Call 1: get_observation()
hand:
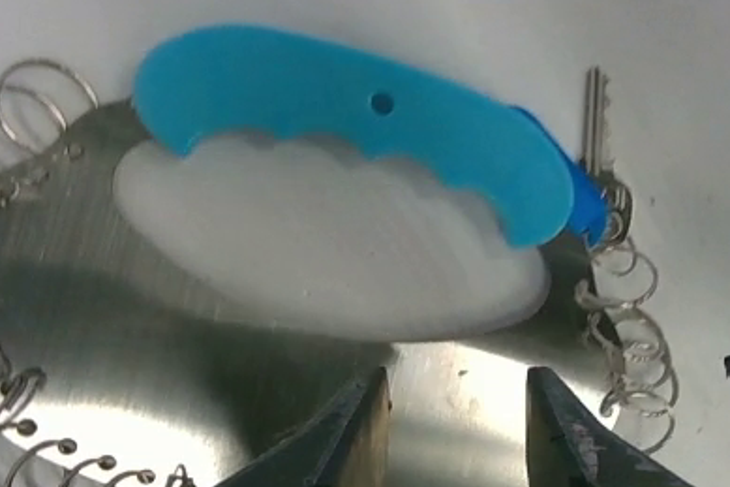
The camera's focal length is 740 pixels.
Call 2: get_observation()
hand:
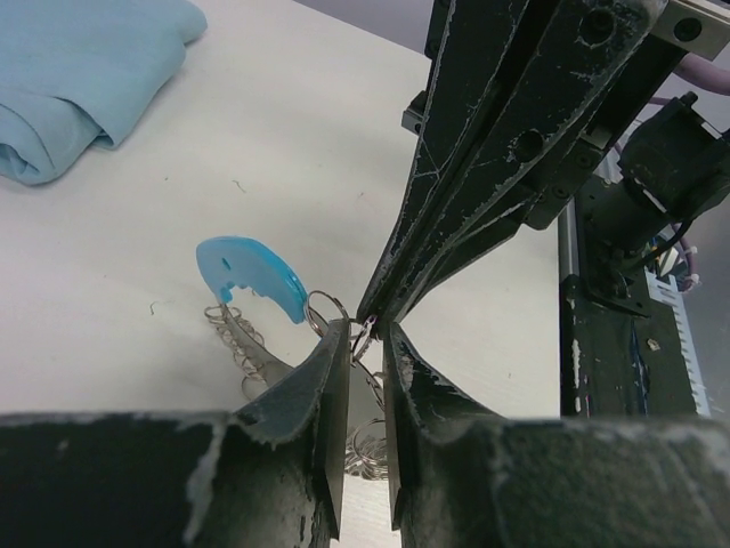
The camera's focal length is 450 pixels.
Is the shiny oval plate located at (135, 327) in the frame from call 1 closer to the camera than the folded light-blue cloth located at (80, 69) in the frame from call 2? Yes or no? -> yes
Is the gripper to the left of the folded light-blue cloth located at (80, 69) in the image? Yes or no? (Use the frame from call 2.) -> no
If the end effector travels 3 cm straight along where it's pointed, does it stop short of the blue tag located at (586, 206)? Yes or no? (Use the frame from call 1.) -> yes
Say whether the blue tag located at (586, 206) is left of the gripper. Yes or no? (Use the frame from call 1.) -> no
